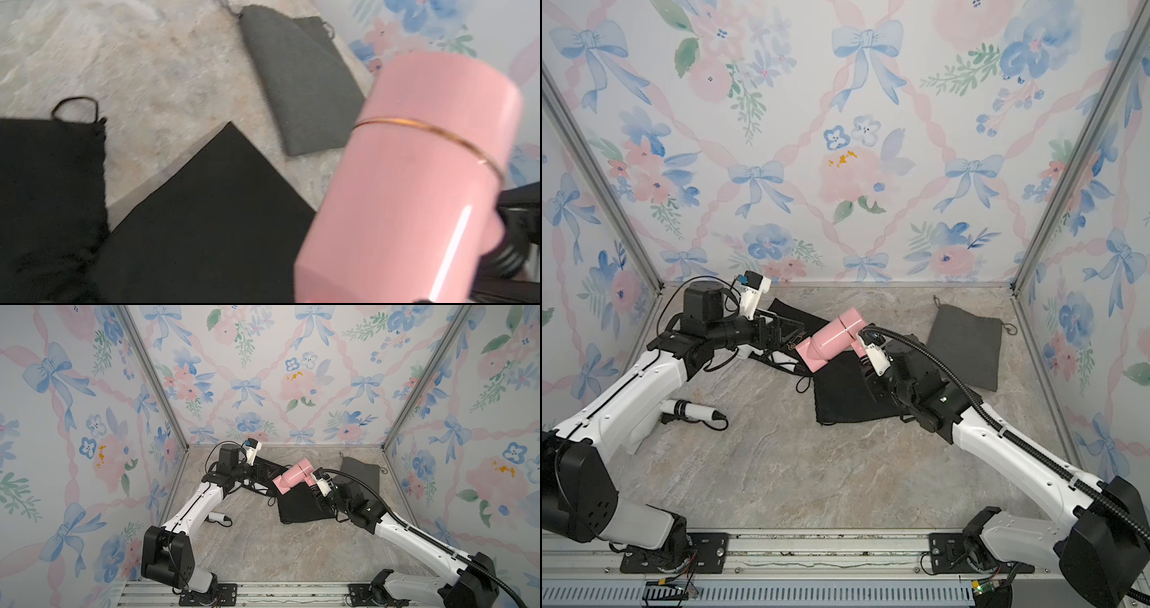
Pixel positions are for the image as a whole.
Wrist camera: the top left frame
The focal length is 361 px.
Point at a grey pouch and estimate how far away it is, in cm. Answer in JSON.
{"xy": [297, 80], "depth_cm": 54.8}
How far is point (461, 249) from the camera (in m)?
0.13
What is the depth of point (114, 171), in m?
0.36
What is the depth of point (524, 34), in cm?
58.1
